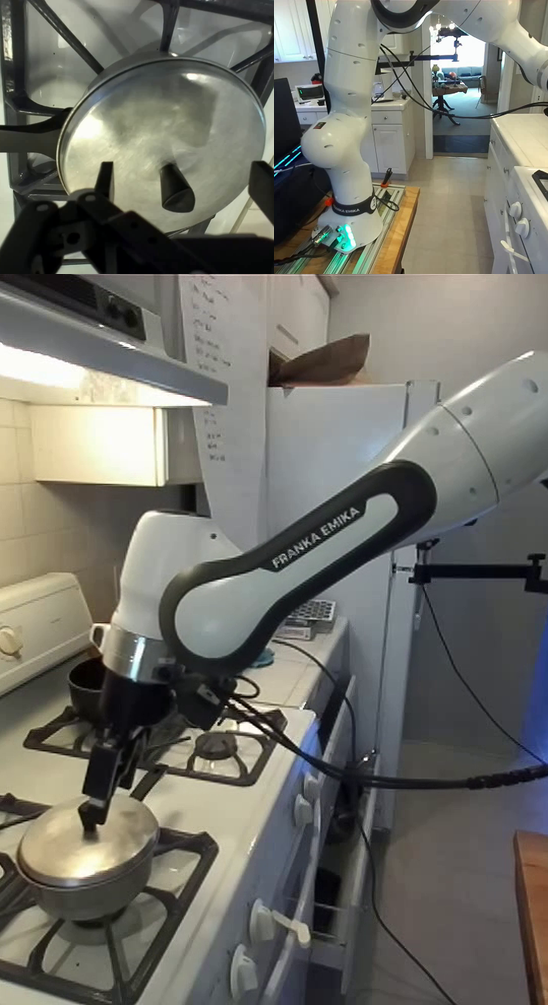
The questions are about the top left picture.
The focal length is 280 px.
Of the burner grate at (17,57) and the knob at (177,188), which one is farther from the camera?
burner grate
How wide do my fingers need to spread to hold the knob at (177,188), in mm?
21
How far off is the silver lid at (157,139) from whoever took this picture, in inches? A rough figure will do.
8
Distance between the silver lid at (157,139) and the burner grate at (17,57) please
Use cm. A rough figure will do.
15
